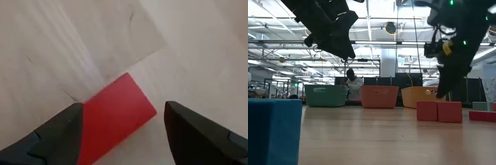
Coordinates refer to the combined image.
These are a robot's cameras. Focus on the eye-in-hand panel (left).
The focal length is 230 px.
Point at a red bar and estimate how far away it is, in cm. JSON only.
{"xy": [112, 116], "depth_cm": 13.0}
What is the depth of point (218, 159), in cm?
6.4
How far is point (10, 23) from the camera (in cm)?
14.8
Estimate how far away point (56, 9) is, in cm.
15.1
